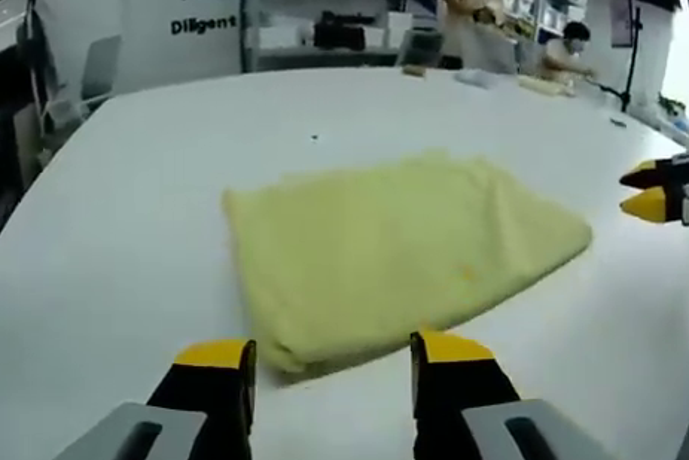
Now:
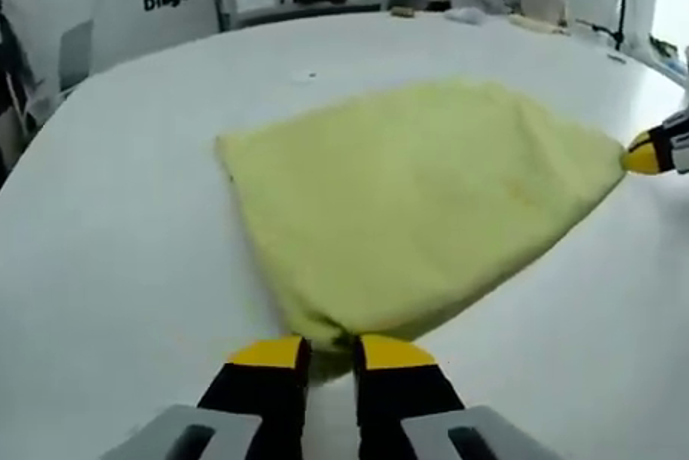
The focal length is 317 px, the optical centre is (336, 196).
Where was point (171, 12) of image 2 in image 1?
[197, 39]
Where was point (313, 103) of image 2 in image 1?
[311, 166]
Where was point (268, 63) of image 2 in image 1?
[279, 117]
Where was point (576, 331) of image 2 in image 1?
hidden
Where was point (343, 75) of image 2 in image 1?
[342, 138]
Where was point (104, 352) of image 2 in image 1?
[115, 352]
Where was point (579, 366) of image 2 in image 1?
hidden
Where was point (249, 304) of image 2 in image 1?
[233, 332]
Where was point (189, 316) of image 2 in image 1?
[187, 335]
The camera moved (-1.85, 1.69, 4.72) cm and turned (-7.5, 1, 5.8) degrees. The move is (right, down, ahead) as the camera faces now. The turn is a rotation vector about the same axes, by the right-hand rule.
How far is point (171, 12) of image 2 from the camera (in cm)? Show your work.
In image 1: (197, 39)
Lens distortion: too large to triangulate
Depth ≈ 184.9 cm
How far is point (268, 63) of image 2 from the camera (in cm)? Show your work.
In image 1: (279, 117)
Lens distortion: too large to triangulate
Depth ≈ 47.2 cm
